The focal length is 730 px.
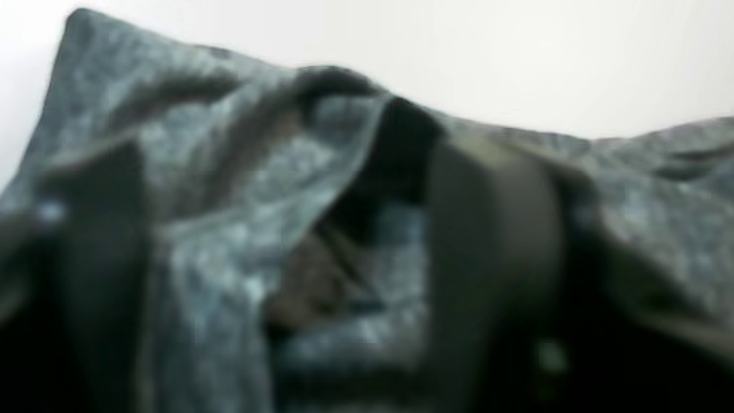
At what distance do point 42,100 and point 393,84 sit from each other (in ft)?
0.329

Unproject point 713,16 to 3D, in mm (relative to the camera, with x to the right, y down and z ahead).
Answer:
(113, -62, 256)

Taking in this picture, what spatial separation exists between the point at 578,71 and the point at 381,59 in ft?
0.210

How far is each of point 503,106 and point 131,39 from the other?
0.113 m

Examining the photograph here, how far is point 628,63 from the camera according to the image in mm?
243

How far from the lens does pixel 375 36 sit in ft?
0.733

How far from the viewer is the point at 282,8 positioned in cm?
21.8

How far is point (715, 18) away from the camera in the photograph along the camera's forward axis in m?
0.256

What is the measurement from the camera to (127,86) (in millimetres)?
168

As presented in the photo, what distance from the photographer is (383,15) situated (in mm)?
226

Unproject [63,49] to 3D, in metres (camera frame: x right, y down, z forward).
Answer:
(-0.075, -0.039, 0.175)

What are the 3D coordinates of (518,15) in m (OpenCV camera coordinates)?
(0.047, -0.060, 0.238)

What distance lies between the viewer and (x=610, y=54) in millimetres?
243

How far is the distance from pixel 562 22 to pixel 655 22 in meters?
0.033

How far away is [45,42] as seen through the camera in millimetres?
198

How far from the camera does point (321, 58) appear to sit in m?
0.217
